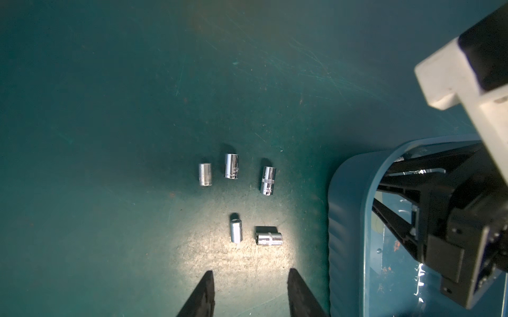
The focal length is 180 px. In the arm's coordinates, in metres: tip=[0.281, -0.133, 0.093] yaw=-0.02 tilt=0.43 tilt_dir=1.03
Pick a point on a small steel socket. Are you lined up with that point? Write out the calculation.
Small steel socket: pixel (205, 167)
Where the gripper would land: (234, 211)
Offset right in the picture ≈ -0.026 m
Offset up in the picture ≈ 0.041 m
Picture right, in the arm's axes = (cos(yaw), sin(yaw)) = (cos(-0.02), sin(-0.02)) = (1.000, -0.020)
Picture up, in the arm's axes = (-sin(yaw), cos(yaw)) = (0.020, 1.000)
Move = offset right × picture right + offset up × picture up = -0.026 × (1.000, -0.020) + 0.041 × (0.020, 1.000) = (-0.025, 0.042) m
Goal = tip + move = (0.281, -0.133) + (-0.025, 0.042) = (0.256, -0.091) m
Distance to move = √((-0.025)² + 0.042²) = 0.049 m
Lined up (within 0.02 m)? 0.049 ≥ 0.02, so no
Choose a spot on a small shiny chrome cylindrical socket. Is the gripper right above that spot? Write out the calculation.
Small shiny chrome cylindrical socket: pixel (268, 174)
Where the gripper would land: (234, 211)
Offset right in the picture ≈ 0.031 m
Offset up in the picture ≈ 0.034 m
Picture right, in the arm's axes = (cos(yaw), sin(yaw)) = (cos(-0.02), sin(-0.02)) = (1.000, -0.020)
Picture up, in the arm's axes = (-sin(yaw), cos(yaw)) = (0.020, 1.000)
Move = offset right × picture right + offset up × picture up = 0.031 × (1.000, -0.020) + 0.034 × (0.020, 1.000) = (0.032, 0.033) m
Goal = tip + move = (0.281, -0.133) + (0.032, 0.033) = (0.313, -0.100) m
Distance to move = √(0.032² + 0.033²) = 0.046 m
Lined up (within 0.02 m)? 0.046 ≥ 0.02, so no
